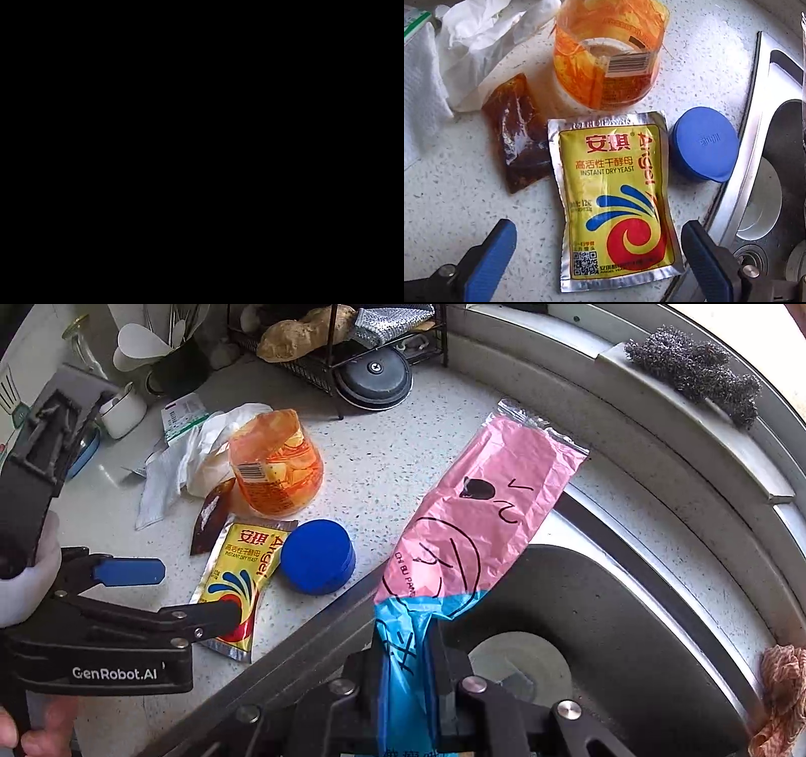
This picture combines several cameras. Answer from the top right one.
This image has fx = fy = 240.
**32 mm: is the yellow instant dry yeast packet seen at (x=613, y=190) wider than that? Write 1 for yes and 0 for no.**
1

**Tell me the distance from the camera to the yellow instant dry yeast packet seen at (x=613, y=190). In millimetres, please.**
123

